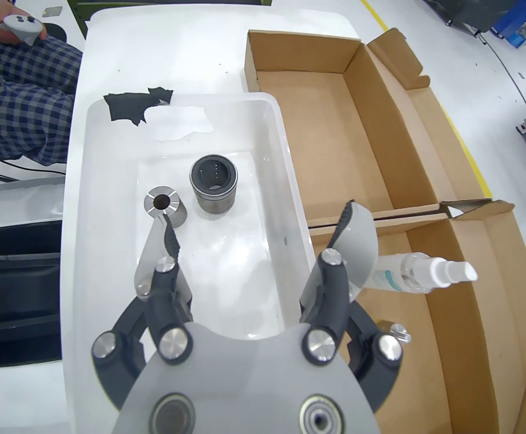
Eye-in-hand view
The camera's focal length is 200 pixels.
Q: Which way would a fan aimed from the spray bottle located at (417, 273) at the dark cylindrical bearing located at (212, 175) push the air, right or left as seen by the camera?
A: left
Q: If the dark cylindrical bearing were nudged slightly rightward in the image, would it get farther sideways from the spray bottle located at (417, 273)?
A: no
